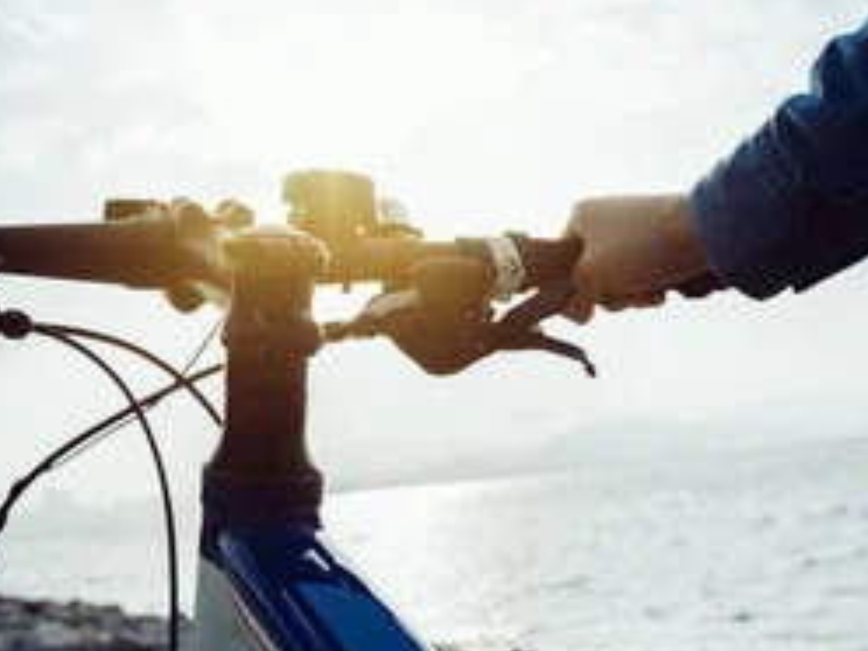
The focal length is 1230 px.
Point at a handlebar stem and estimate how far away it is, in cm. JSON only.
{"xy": [271, 365], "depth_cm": 54.6}
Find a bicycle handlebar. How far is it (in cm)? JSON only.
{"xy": [19, 250], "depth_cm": 55.3}
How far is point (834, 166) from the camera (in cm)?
48.2
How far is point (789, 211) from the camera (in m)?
0.503
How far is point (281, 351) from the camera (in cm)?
54.4
